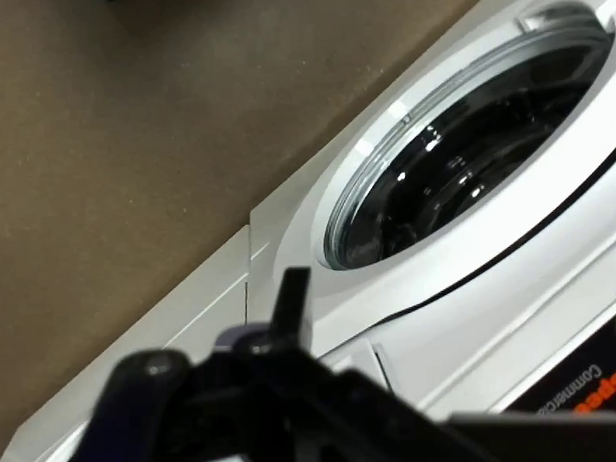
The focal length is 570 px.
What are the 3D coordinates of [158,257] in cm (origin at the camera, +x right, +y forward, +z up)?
(-30.0, 118.8, -5.3)

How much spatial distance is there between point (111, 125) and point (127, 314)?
38.9 cm

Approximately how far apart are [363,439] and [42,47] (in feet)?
3.71

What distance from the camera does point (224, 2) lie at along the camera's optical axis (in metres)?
1.06

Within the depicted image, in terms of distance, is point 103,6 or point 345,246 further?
point 103,6

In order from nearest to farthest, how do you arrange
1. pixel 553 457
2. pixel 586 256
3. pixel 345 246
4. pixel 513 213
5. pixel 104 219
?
pixel 553 457 → pixel 586 256 → pixel 513 213 → pixel 345 246 → pixel 104 219

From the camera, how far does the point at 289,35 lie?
1088 mm

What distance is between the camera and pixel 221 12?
41.81 inches

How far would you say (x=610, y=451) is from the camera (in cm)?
8.5

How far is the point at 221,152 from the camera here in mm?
1138

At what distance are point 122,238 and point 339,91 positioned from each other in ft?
1.71

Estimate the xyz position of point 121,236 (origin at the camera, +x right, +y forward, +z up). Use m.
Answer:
(-0.366, 1.166, -0.010)

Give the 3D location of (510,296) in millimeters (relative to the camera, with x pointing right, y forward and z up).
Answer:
(156, 428, -50)

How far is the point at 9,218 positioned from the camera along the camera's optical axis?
1130 millimetres

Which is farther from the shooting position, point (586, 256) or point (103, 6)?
point (103, 6)

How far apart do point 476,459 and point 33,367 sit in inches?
51.72

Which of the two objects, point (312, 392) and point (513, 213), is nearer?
point (312, 392)

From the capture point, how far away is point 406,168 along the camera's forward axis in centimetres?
83.3

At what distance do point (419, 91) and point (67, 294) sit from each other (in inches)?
31.85

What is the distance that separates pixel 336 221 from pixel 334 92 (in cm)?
44.9

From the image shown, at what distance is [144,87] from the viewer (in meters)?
1.08

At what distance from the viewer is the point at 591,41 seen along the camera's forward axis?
2.114 feet

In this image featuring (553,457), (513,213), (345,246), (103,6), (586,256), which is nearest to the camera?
(553,457)
